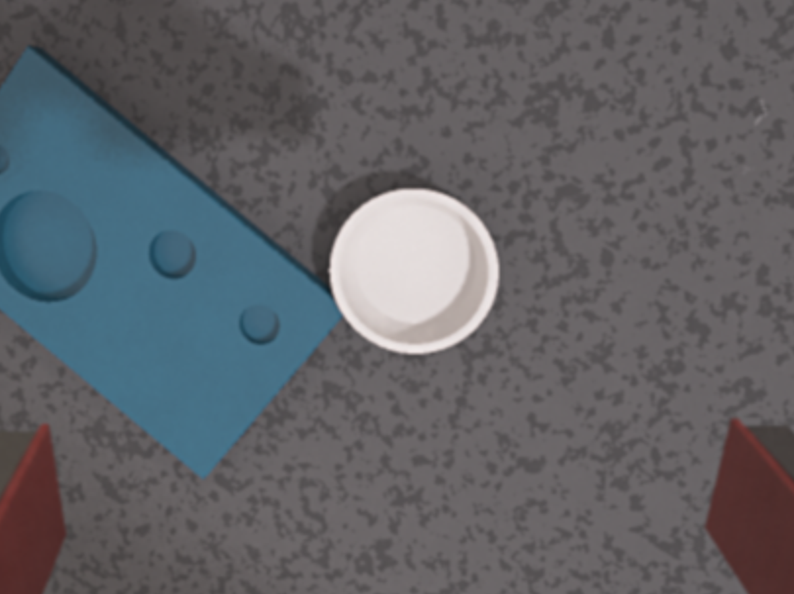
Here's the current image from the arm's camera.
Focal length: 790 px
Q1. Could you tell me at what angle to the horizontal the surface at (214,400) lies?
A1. ~0°

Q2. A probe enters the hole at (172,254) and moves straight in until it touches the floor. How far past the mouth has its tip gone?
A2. ~6 mm

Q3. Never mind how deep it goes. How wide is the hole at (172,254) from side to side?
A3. ~16 mm

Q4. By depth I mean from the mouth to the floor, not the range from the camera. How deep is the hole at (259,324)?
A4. ~4 mm

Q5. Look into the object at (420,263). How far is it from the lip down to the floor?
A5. ~12 mm

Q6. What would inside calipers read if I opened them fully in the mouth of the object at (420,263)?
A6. ~45 mm

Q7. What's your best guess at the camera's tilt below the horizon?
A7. ~76°

